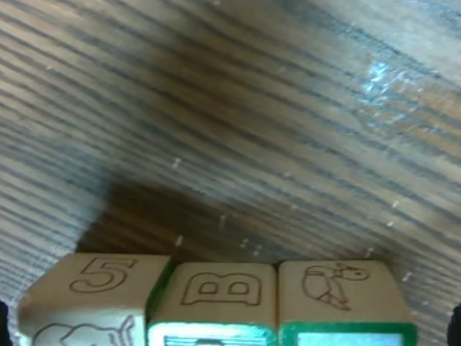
If a wiper moved rightward across the whole photo, which would it pass later, the pale block seen at (84, 305) or the green-faced block seen at (347, 328)? Return JSON.
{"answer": "the green-faced block"}
To move the pale block seen at (84, 305) onto the spot of the green-faced block seen at (347, 328) by the shortest path, which way does it go in the image, left or right? Return JSON.
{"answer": "right"}
